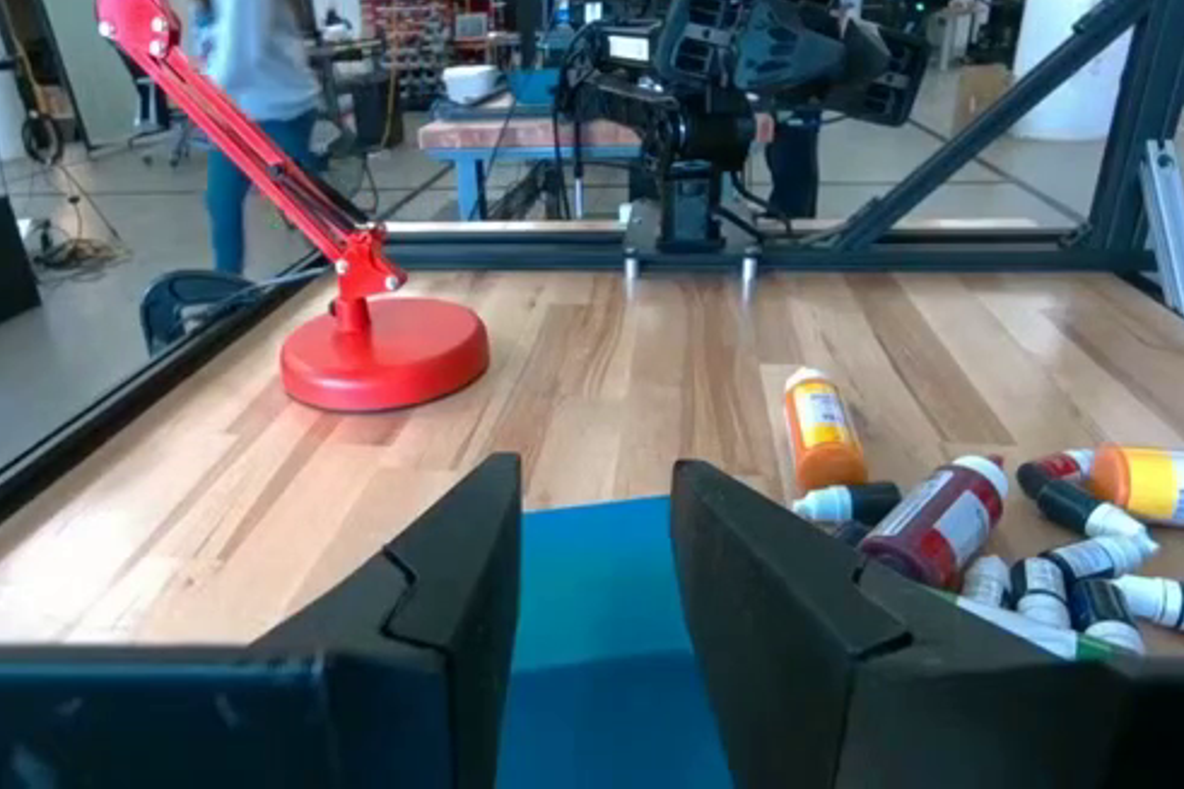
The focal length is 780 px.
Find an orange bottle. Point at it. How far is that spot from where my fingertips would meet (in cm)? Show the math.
Where the fingertips would meet: at (613, 499), depth ≈ 11.0 cm
Orange bottle: at (828, 449), depth ≈ 37.5 cm
Ahead = object depth - fingertip depth = 37.5 - 11.0 = 26.5 cm
Right of the fingertips ≈ 12.8 cm
Down from the fingertips ≈ 2.3 cm
Total distance = √(ahead² + right² + down²) = √(26.5² + 12.8² + 2.3²) = 29.5 cm
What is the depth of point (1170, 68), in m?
0.593
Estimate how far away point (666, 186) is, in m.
0.705
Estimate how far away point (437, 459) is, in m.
0.443
